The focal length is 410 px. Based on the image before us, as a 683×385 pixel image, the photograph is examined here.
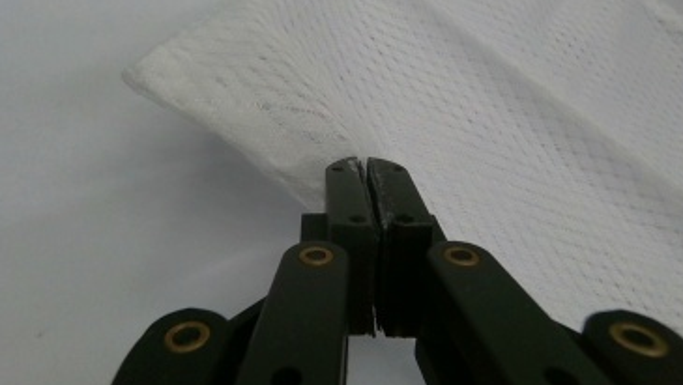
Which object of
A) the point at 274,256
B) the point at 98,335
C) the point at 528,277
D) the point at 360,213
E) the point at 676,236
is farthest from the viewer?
the point at 676,236

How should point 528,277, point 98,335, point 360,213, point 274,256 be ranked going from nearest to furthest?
point 360,213
point 98,335
point 274,256
point 528,277

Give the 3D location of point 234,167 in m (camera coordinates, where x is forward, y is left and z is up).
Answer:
(0.134, 0.036, 0.008)

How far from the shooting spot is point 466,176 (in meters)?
0.171

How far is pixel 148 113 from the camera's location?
13.6 centimetres

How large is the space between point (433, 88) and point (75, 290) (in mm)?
155

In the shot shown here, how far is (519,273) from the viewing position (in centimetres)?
15.9

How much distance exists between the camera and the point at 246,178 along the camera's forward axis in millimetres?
132

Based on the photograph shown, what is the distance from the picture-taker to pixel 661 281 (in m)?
0.178

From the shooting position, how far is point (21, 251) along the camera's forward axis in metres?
0.110

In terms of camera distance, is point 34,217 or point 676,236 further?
point 676,236

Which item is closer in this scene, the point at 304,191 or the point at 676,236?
the point at 304,191

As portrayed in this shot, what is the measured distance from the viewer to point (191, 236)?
12.6 centimetres

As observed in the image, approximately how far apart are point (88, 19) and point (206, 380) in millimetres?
147

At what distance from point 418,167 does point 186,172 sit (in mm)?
89

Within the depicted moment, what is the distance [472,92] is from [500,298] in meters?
0.142

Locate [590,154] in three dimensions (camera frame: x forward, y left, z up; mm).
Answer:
(195, -116, 18)

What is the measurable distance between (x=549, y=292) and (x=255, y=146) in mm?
123

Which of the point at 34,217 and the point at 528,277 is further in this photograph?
the point at 528,277

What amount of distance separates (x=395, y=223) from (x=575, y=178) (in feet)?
0.468

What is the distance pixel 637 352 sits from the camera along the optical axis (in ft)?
0.189

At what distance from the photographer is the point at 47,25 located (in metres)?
0.136

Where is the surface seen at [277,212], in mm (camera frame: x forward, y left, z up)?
(130, 21, -6)
